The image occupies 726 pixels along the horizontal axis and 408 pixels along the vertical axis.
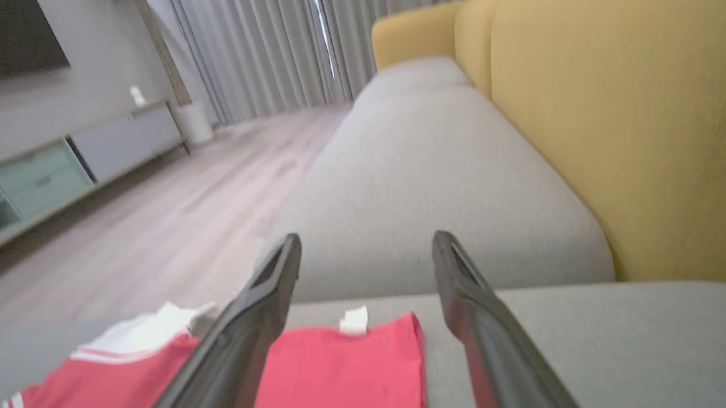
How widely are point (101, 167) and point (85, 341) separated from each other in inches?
84.15

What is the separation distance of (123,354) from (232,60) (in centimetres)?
371.8

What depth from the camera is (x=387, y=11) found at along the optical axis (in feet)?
10.050

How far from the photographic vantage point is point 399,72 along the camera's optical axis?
1.968 meters

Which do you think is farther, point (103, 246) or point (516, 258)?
point (103, 246)

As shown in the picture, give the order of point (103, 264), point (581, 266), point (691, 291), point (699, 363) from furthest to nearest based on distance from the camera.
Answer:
point (103, 264) > point (581, 266) > point (691, 291) > point (699, 363)

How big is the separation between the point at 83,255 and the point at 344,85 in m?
2.674

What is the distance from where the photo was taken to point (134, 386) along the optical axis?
0.934 feet

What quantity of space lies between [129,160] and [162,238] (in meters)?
1.119

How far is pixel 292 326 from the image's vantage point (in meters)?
0.353

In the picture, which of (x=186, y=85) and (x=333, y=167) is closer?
(x=333, y=167)

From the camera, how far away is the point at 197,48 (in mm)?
3455

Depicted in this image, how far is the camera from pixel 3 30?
1.813 m

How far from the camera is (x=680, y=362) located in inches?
9.08

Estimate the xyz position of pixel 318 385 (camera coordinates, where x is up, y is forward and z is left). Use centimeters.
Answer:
(-15.2, 26.6, 3.7)

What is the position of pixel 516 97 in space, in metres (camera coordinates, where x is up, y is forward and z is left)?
(0.308, 0.955, -0.444)

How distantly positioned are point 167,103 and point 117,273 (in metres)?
1.842

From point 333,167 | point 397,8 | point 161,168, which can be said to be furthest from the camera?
point 397,8

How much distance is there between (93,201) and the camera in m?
2.262

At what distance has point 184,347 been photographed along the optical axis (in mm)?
315

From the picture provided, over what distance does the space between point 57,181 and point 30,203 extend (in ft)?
0.614

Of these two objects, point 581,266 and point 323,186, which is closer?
point 581,266

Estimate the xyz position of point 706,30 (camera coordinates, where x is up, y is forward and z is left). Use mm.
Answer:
(168, 303, -331)
